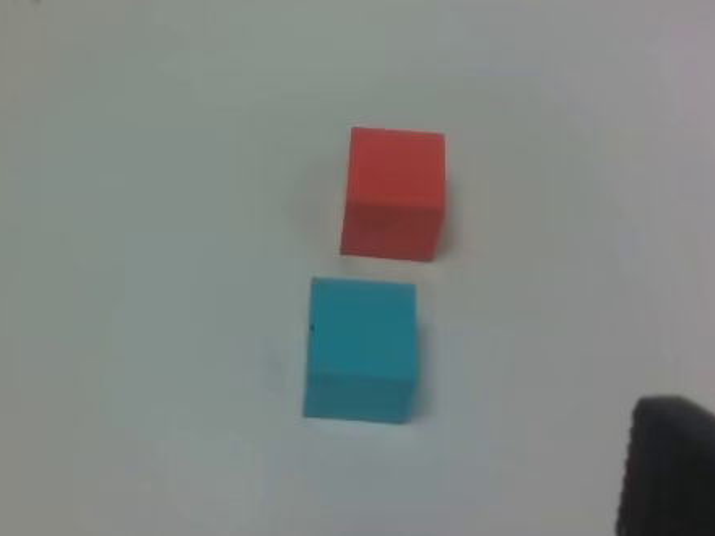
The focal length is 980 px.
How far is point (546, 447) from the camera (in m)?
0.358
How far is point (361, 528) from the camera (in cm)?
34.0
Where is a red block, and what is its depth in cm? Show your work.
Location: (394, 194)
Edge pixels: (390, 259), (402, 131)
Size in the image = √((402 − 390)² + (259 − 131)²) = 129 px
Actual size ≈ 5.3 cm
Depth = focal length × actual size ÷ size in the image = 980 × 5.3 ÷ 129 = 40.3 cm
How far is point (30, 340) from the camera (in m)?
0.392
